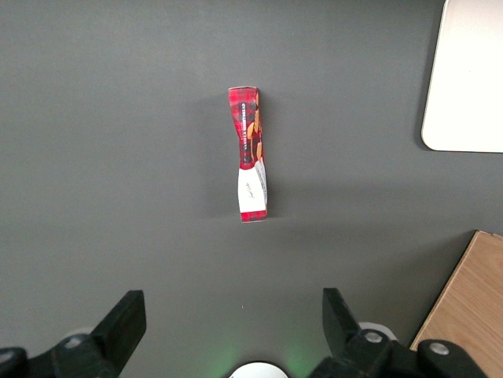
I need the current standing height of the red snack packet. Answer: Roughly 11 cm
